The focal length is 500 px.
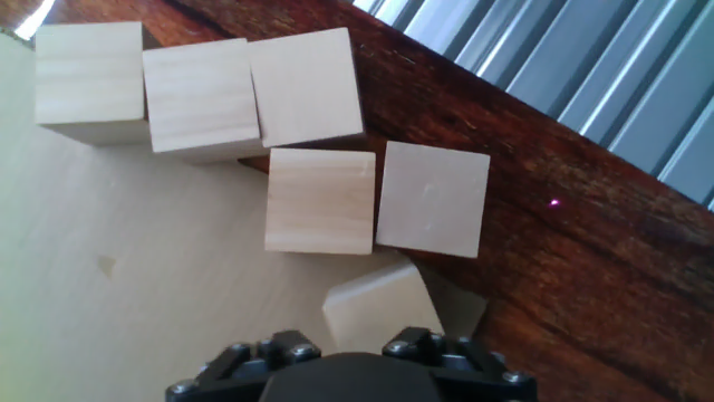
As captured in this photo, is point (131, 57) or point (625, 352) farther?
point (625, 352)

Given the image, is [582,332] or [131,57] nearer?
[131,57]

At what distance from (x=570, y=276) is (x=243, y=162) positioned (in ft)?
0.774

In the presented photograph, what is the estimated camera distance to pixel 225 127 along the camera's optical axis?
11.31 inches

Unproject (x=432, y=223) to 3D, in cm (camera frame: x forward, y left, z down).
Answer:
(28.5, -4.1, 1.5)

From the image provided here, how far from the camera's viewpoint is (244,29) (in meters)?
0.348

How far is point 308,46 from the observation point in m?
0.289

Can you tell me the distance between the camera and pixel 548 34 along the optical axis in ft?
1.126

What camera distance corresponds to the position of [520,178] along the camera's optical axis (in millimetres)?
344

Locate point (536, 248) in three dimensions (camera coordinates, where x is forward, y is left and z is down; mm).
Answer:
(344, -120, 35)

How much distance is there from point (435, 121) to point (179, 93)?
6.50 inches

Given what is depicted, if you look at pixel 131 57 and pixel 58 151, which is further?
pixel 58 151

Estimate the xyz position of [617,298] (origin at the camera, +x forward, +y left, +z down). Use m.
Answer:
(0.343, -0.174, 0.069)

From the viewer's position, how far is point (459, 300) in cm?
34.2

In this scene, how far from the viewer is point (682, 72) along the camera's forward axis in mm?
341

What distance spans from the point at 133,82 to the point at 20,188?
134 mm

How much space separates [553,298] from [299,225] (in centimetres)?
18.4

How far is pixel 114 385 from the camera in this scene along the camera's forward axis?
347 millimetres

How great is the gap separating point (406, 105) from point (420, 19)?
0.194 feet

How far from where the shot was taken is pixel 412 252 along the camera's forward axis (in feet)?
1.133

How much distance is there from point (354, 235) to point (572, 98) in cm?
18.2
